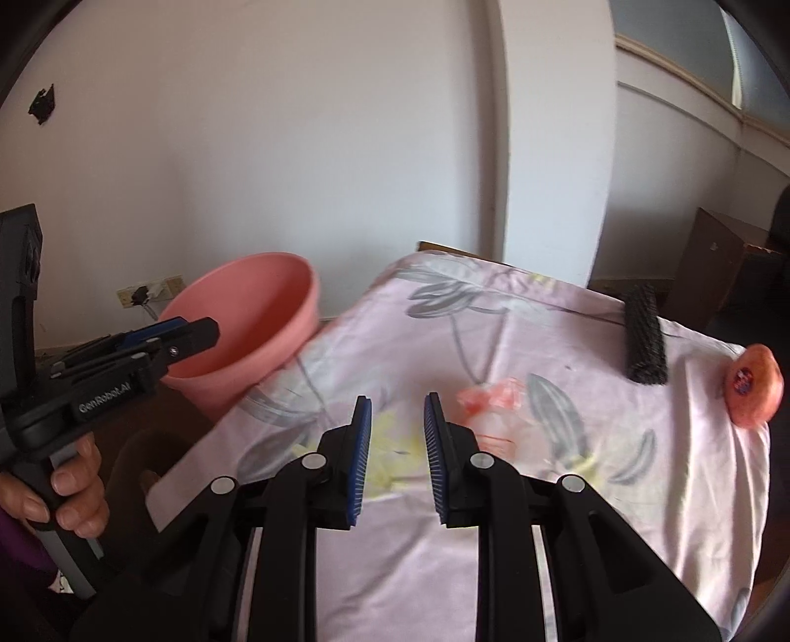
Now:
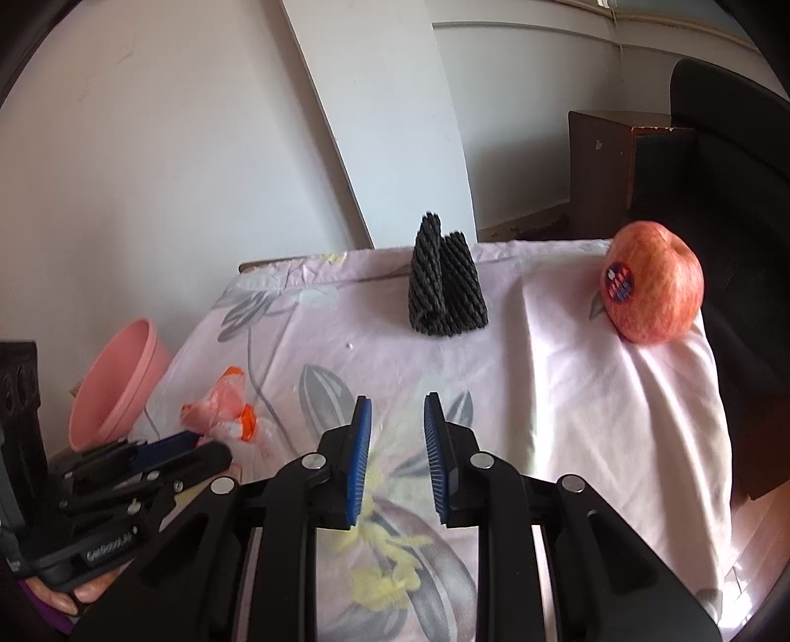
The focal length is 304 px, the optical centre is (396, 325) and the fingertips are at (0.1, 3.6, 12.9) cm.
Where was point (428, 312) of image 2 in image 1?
[646, 365]
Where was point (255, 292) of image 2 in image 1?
[452, 279]
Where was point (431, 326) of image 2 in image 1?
[639, 374]
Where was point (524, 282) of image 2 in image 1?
[686, 359]
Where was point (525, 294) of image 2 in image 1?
[687, 368]
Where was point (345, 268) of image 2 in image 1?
[556, 295]
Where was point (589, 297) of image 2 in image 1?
[716, 383]
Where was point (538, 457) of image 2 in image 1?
[688, 482]
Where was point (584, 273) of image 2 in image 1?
[718, 366]
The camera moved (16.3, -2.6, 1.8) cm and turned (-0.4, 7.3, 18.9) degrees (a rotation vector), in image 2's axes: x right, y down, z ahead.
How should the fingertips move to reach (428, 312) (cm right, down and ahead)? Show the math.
Same point in image 1: (646, 365)
Lens distortion: too large to triangulate
Depth ~ 19.7 cm
Right of the camera = (x - centre x) * depth / focal length = (428 - 396) * 19.7 / 304 = 2.1 cm
Down from the camera = (y - centre y) * depth / focal length = (312 - 325) * 19.7 / 304 = -0.8 cm
From the fingertips = (right, down, depth) - fingertips = (2.1, -0.8, 19.7) - (0.1, 3.6, 12.9) = (2.0, -4.4, 6.8) cm
Between the fingers? no
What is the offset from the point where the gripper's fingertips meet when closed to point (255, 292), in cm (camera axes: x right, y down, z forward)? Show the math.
Same point in image 1: (452, 279)
Lens distortion: too large to triangulate
Depth ~ 32.4 cm
Right of the camera ~ -16.4 cm
Down from the camera ~ -3.9 cm
From the fingertips = (right, down, depth) - fingertips = (-16.4, -3.9, 32.4) - (0.1, 3.6, 12.9) = (-16.5, -7.5, 19.5) cm
Between the fingers? no
